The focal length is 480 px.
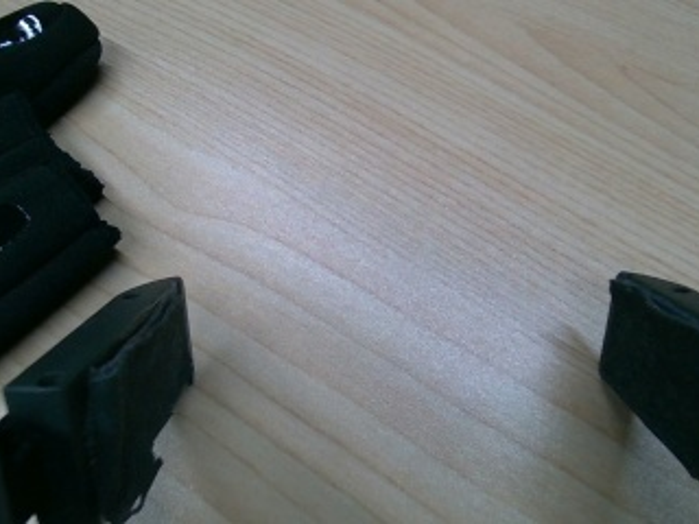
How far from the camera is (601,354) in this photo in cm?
9.8

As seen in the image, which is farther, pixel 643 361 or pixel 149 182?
pixel 149 182

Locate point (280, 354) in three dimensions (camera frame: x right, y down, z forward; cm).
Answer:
(-1.5, 2.0, 10.2)

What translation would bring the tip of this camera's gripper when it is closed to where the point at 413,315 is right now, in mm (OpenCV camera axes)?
(5, 6, -6)

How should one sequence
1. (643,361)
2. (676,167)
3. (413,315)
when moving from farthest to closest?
1. (676,167)
2. (413,315)
3. (643,361)

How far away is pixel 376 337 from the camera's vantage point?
0.104 m

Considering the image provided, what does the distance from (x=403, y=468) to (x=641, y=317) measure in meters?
0.051

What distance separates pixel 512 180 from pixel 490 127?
0.018 meters

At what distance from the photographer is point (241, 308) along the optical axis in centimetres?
10.7

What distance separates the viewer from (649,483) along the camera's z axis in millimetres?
91

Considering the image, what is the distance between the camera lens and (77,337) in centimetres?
6.5

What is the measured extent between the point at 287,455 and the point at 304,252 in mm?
45

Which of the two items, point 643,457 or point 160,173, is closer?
point 643,457

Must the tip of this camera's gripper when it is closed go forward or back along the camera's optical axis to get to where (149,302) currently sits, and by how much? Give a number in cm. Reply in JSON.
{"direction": "back", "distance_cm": 3.7}

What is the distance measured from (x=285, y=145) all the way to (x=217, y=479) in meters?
0.083

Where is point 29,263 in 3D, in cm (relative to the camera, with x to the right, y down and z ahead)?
(-6.7, 0.0, 9.9)

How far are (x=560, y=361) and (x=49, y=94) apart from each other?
145mm

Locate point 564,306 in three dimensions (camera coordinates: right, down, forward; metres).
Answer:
(0.049, 0.010, 0.108)

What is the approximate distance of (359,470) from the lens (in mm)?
91

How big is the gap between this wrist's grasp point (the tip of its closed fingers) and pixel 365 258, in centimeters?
0.9

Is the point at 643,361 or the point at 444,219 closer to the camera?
the point at 643,361

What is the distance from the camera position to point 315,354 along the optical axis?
0.102 metres

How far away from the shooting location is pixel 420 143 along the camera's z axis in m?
0.130

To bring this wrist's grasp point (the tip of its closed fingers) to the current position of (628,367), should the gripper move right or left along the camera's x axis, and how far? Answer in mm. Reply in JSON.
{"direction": "right", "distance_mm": 38}

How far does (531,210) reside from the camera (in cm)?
12.0

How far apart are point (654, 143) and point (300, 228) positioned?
101 mm

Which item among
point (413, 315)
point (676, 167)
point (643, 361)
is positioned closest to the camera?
point (643, 361)
